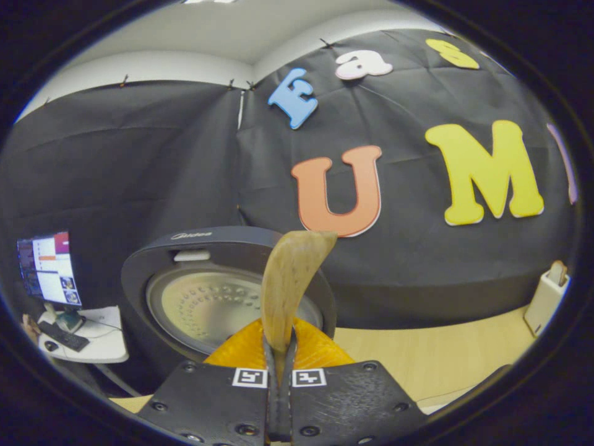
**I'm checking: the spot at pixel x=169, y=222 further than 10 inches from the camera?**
yes

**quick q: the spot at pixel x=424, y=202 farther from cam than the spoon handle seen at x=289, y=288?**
yes

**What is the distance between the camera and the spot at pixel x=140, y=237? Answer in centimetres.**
roughly 66.5 centimetres

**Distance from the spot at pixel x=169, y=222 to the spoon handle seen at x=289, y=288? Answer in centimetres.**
roughly 79.6 centimetres

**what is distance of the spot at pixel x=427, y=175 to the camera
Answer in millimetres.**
roughly 475 millimetres

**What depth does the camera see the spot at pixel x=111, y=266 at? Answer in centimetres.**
roughly 64.2 centimetres

